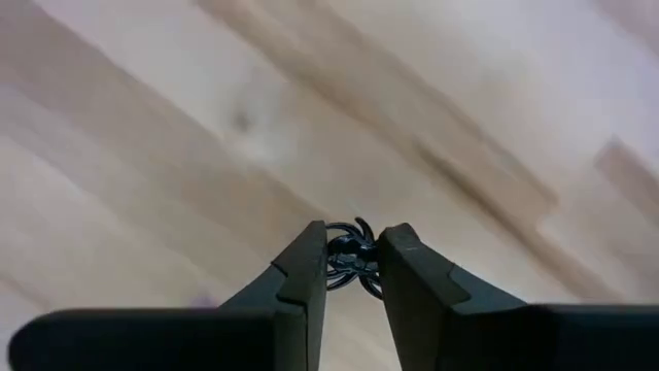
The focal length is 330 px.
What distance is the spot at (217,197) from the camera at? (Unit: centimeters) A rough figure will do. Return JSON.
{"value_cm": 12}
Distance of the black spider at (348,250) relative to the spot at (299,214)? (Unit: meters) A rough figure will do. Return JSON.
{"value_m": 0.02}
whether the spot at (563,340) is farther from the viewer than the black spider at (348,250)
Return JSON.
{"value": false}
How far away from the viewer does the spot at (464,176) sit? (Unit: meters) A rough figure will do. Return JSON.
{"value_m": 0.12}
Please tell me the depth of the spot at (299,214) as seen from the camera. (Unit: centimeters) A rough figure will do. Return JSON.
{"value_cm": 12}
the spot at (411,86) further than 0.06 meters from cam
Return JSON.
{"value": true}
